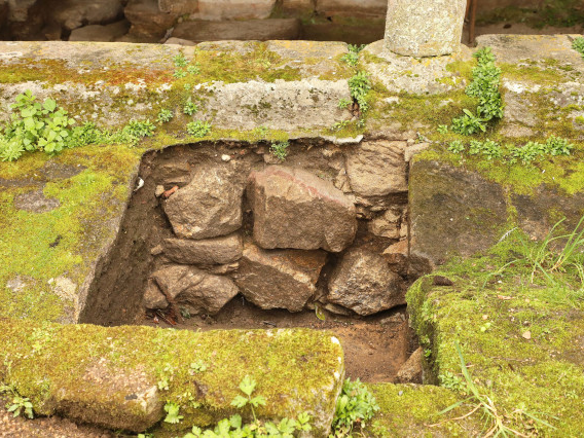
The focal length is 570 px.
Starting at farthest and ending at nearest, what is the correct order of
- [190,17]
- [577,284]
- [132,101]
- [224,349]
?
[190,17] → [132,101] → [577,284] → [224,349]

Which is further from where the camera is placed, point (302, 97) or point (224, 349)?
point (302, 97)

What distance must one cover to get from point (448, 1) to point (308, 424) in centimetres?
340

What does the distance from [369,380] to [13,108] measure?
10.9 ft

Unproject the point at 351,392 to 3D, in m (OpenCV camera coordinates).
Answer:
(0.25, 0.72, 2.36)

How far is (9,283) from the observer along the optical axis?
317 cm

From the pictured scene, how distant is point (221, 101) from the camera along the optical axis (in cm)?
437

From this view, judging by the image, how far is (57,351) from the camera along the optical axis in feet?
7.74

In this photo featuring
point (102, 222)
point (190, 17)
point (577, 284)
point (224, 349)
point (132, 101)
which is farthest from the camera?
point (190, 17)

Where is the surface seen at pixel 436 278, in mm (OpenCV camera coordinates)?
(818, 335, 3214)

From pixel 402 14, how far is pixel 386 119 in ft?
2.69

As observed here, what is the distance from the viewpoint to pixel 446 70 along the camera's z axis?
14.5 feet

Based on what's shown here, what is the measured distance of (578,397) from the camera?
2.38 meters

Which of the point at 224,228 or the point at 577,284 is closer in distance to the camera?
the point at 577,284

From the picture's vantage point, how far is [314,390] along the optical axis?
217 centimetres

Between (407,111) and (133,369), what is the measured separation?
2.96 metres

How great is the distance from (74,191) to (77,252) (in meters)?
0.57

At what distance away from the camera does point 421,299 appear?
3162 millimetres

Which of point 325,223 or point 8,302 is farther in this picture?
point 325,223

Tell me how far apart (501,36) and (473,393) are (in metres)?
3.53

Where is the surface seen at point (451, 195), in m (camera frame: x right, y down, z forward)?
(1.08, -0.16, 3.82)

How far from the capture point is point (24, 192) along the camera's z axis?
3.76 m

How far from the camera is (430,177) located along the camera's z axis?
13.0 feet
